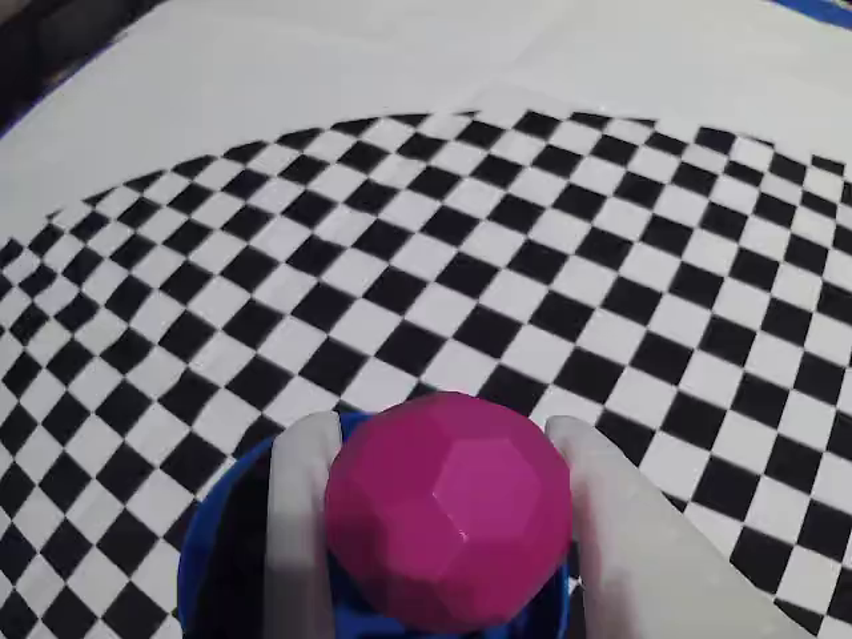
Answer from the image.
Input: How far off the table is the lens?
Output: It's 0.214 metres up.
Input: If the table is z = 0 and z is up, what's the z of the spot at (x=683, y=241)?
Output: It's 0.000 metres up.
